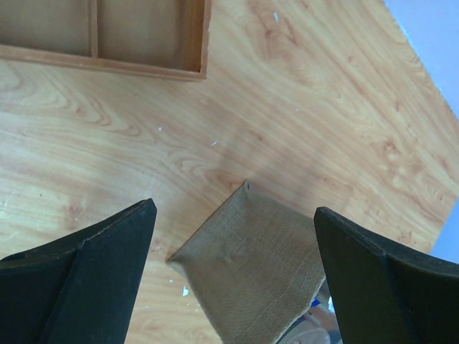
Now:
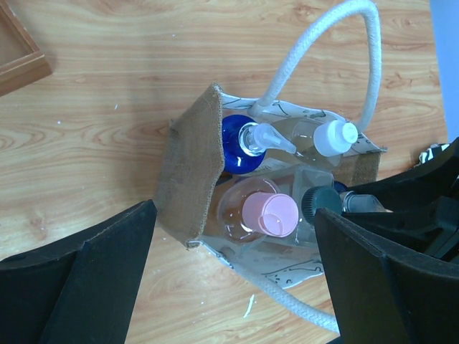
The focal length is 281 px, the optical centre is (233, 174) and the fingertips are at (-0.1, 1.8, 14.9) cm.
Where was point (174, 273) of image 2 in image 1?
[156, 315]
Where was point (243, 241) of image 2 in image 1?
out of view
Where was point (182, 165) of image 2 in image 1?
[238, 239]
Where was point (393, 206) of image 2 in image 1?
out of view
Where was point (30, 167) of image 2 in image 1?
[106, 155]
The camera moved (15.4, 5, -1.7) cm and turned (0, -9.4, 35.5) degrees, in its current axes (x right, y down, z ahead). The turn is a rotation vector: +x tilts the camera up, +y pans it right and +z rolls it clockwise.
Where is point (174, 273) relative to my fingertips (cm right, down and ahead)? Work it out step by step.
In image 1: (156, 315)
Lens distortion: small
With the camera's turn undone = (156, 315) rotated by (0, 9.4, -35.5) degrees = (296, 319)
Shift in x = 296 - 174 = 122 px
Pixels from centre = 296 - 233 = 63 px
Depth = (focal length * move right - pixels from centre * move ahead) / shift = (281 * 15.4 - 63 * (-1.7)) / 122 = (4327.4 - (-107.1)) / 122 = 4434.5 / 122 = 36.3 cm
Right of the camera = (x - centre x) * depth / focal length = (174 - 233) * 36.3 / 281 = -7.6 cm
Down from the camera = (y - centre y) * depth / focal length = (273 - 174) * 36.3 / 281 = 12.8 cm
Offset = (right, down, depth) - fingertips = (-7.6, 12.8, 36.3) - (-0.1, 1.8, 14.9) = (-7.5, 11.0, 21.4) cm
If I closed now, would that point be between the fingertips? no
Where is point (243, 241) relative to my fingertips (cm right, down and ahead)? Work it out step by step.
In image 1: out of view, so can't triangulate
Depth ≈ 22.3 cm
Right of the camera = (x - centre x) * depth / focal length = (243 - 233) * 22.3 / 281 = 0.8 cm
Down from the camera = (y - centre y) * depth / focal length = (241 - 174) * 22.3 / 281 = 5.3 cm
Offset = (right, down, depth) - fingertips = (0.8, 5.3, 22.3) - (-0.1, 1.8, 14.9) = (0.9, 3.5, 7.4) cm
If I closed now, would that point be between the fingertips? no
